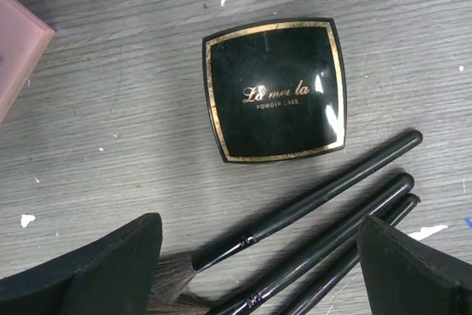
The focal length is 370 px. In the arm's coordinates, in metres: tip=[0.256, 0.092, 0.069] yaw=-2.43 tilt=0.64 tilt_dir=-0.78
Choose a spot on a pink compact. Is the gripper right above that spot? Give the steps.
Pink compact: pixel (14, 36)
Where the gripper would land: (265, 184)
Error right in the image ≈ -0.123 m
Error up in the image ≈ 0.080 m
Image right, in the arm's axes = (cos(yaw), sin(yaw)) = (cos(-2.43), sin(-2.43)) = (-0.757, -0.653)
Image up, in the arm's axes = (-sin(yaw), cos(yaw)) = (0.653, -0.757)
Move = error right · image right + error up · image up = -0.123 · (-0.757, -0.653) + 0.080 · (0.653, -0.757) = (0.145, 0.020) m
Target = tip + move = (0.256, 0.092) + (0.145, 0.020) = (0.401, 0.112) m
Distance to move = √(0.145² + 0.020²) = 0.146 m
Lined up (within 0.02 m)? 0.146 ≥ 0.02, so no
